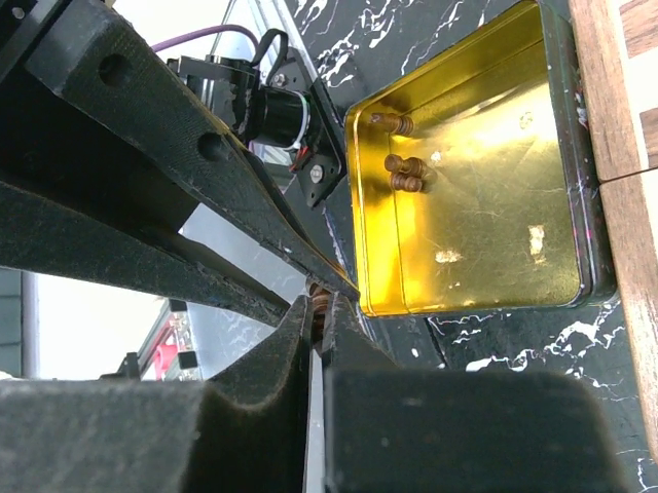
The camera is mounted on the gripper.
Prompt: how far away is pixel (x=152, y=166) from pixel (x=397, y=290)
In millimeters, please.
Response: Approximately 251 millimeters.

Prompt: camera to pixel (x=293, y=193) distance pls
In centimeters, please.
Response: Somewhere near 51.9 centimeters.

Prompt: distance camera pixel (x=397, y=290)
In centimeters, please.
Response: Close to 36.6 centimeters.

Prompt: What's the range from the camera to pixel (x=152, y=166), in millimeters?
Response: Roughly 152 millimeters from the viewpoint.

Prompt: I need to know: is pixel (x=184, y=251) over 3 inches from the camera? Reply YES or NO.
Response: YES

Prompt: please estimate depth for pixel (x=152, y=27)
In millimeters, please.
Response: Somewhere near 691 millimeters.

